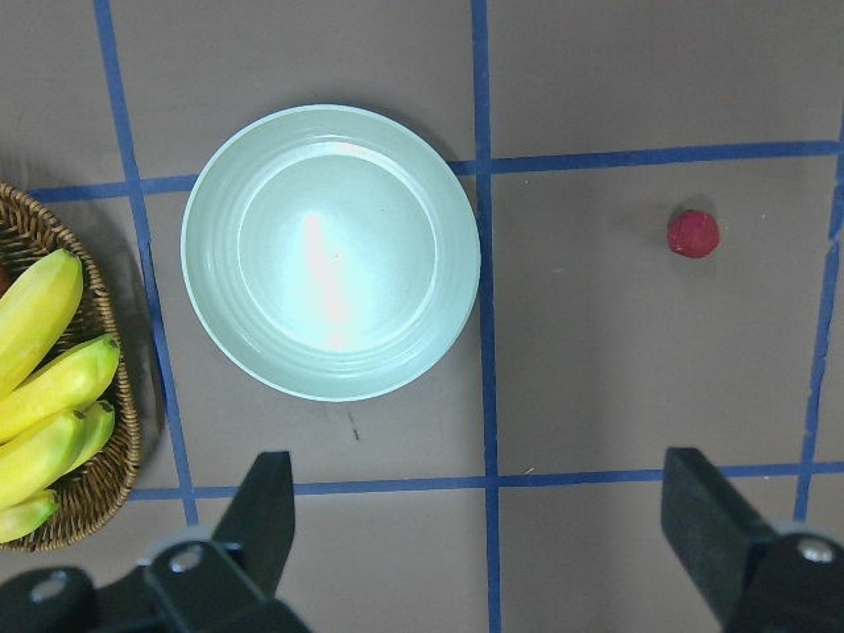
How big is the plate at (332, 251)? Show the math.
Physical span ~ 19.4 cm
Edge pixels: (181, 253), (479, 253)
Span in pixels = 479 - 181 = 298 px
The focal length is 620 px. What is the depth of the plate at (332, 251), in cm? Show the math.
Depth = focal length * physical span / span in pixels = 620 * 19.4 / 298 = 40.4 cm
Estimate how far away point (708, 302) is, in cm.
43.2
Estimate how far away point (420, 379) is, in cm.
45.1
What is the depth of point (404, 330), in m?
0.429
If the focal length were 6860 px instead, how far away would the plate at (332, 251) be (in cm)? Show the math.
Depth = focal length * physical span / span in pixels = 6860 * 19.4 / 298 = 446.6 cm
